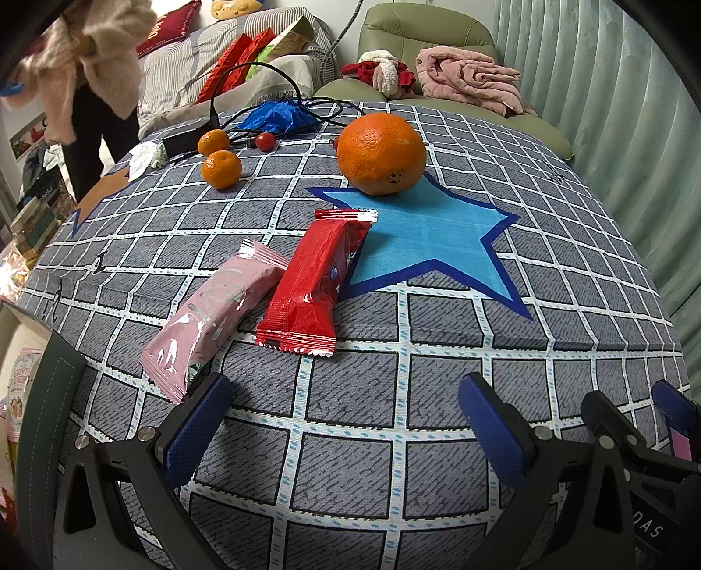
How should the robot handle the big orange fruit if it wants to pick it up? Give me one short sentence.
Grip it gently around its sides so it doesn't bruise or roll away.
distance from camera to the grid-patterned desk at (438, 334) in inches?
4.8 in
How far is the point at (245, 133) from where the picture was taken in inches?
10.4 in
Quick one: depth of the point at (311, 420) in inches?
4.0 in
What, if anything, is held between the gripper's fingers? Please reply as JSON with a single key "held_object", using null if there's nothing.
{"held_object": null}
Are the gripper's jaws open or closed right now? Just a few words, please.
Open, with jaws spread wide.
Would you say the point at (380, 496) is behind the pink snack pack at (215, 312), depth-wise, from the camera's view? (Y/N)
N
